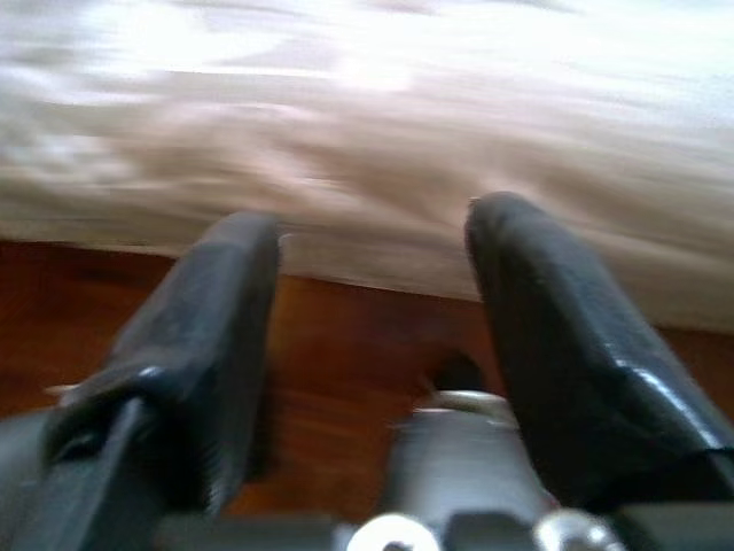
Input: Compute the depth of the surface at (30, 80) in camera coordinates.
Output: Approximately 32.8 cm.
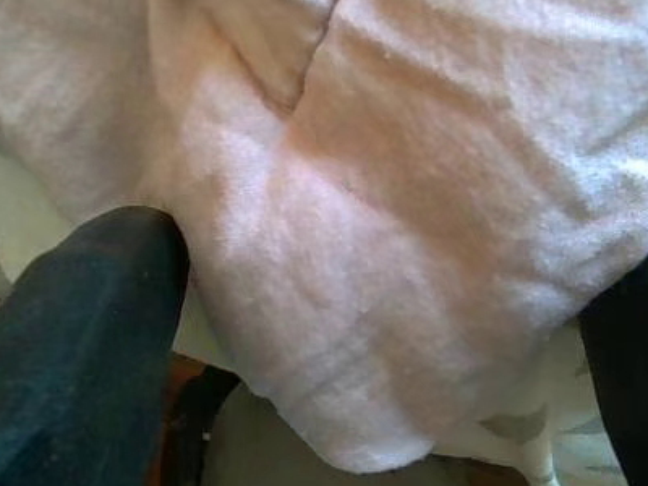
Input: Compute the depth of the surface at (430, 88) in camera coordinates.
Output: Approximately 7.0 cm.
